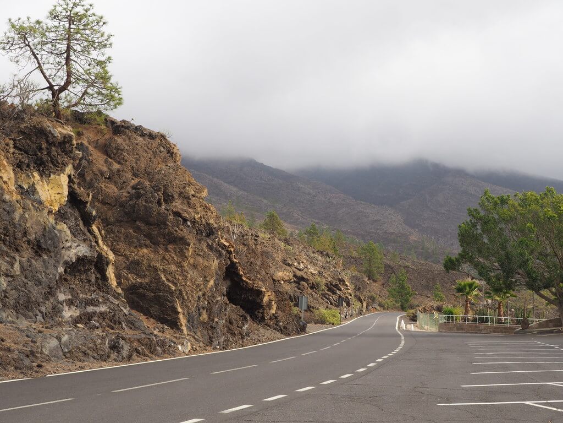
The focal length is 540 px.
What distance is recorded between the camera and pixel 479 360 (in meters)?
18.6

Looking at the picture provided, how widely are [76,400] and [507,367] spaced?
12055 mm

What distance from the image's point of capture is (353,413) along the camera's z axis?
824cm

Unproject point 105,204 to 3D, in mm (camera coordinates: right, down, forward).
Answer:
(-8041, -340, 24719)

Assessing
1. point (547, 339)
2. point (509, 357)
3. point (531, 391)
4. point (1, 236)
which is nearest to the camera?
point (531, 391)

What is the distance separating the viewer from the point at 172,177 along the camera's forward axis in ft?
87.9

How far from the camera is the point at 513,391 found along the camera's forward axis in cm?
1066

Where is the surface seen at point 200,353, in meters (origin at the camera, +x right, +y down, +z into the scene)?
(-3.29, 5.74, 21.88)

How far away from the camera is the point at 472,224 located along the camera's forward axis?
42719mm

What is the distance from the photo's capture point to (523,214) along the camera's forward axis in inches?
1601

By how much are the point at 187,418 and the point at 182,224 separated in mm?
17971

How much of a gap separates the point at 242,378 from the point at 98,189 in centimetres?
1516

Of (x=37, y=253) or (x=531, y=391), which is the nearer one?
(x=531, y=391)

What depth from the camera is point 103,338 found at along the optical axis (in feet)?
55.9

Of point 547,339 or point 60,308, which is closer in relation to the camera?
point 60,308

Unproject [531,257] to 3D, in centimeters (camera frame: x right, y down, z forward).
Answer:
(1800, 330, 3881)

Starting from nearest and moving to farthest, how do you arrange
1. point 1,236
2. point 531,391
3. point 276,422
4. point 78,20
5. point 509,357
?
point 276,422 < point 531,391 < point 1,236 < point 509,357 < point 78,20

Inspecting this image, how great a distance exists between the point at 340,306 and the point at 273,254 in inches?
389

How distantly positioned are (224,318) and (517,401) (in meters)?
18.7

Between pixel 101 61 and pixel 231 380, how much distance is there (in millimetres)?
16827

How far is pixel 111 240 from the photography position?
2361 centimetres

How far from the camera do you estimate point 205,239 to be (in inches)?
1038

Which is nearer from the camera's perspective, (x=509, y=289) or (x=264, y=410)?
(x=264, y=410)
